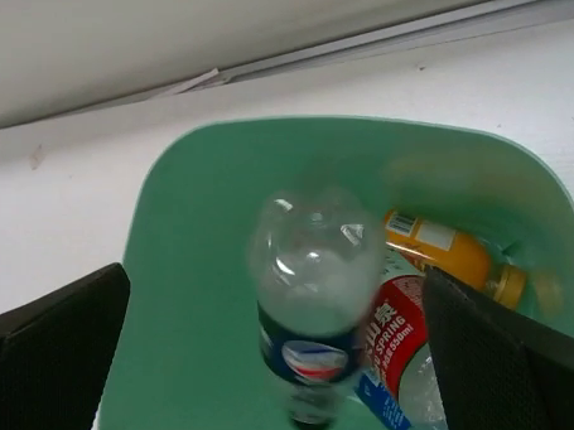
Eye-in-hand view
Query: farther from camera: the spot at pixel (x=32, y=363) than the spot at pixel (x=169, y=281)?
Result: Nope
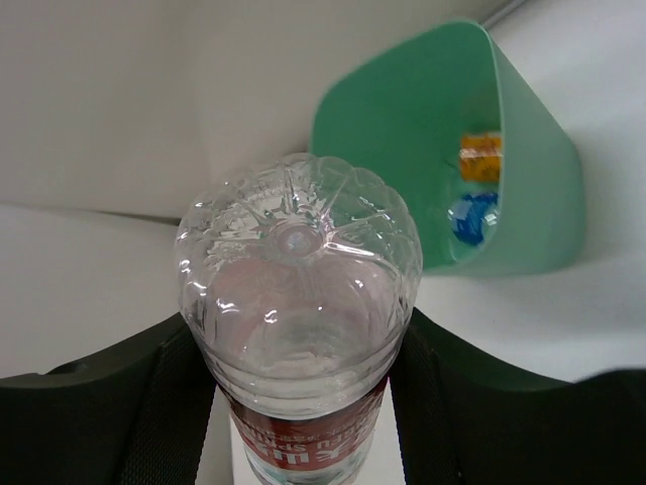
Query: farther from camera: the spot at pixel (x=77, y=216) than the spot at pixel (x=308, y=20)?
Result: Yep
